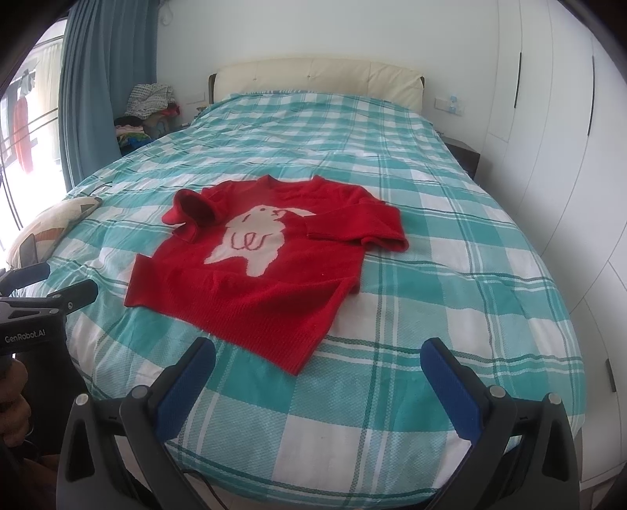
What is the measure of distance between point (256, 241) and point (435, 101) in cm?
186.8

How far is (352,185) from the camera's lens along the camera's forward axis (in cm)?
49.8

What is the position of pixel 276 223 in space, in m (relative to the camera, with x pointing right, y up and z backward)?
(-0.070, 0.081, -0.415)

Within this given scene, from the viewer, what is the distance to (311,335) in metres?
0.240

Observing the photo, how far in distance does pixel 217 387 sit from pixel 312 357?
4.12 inches

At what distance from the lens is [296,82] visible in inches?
51.08

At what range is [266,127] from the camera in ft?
3.602

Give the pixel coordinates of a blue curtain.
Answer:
(98, 86)

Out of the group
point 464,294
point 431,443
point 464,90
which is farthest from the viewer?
point 464,90

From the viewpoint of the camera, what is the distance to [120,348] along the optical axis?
211 mm

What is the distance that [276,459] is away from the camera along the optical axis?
16.4 centimetres

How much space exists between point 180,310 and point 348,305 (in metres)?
0.211

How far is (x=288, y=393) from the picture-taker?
21.2 cm

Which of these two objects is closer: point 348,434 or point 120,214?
point 348,434

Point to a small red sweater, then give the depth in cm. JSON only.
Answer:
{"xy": [266, 270], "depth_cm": 32.2}

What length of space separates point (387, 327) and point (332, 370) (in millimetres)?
83

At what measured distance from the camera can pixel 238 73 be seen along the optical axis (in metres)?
1.323

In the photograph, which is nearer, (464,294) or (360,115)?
(464,294)

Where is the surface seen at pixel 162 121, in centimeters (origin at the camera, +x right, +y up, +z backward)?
(-142.9, 137.5, -156.8)
